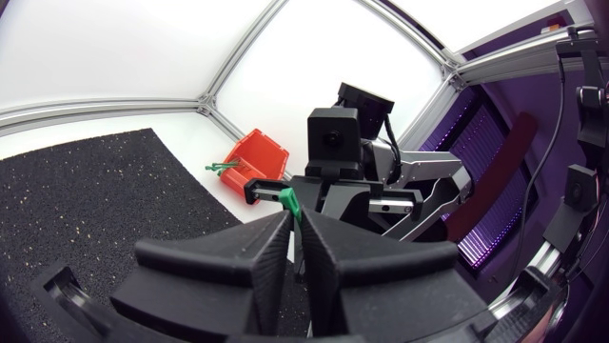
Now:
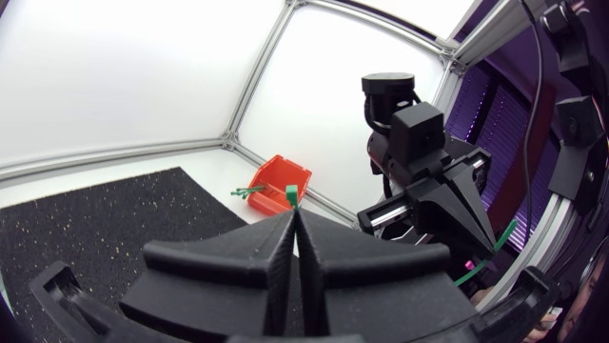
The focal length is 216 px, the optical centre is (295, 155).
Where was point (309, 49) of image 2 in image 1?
[311, 25]
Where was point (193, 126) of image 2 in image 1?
[171, 84]
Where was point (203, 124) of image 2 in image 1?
[182, 83]
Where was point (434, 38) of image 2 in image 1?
[441, 47]
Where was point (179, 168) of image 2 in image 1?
[150, 130]
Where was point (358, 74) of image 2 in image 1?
[356, 62]
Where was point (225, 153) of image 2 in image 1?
[199, 118]
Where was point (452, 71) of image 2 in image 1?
[451, 84]
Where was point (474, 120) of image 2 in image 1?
[450, 130]
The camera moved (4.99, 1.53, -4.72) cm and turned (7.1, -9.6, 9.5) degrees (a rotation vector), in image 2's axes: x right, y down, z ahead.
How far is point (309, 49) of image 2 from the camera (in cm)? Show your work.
Match in image 1: (311, 25)
Lens distortion: too large to triangulate
Depth by eye ≈ 81.0 cm
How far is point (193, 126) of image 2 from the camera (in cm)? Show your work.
Match in image 1: (171, 84)
Lens distortion: too large to triangulate
Depth by eye ≈ 75.4 cm
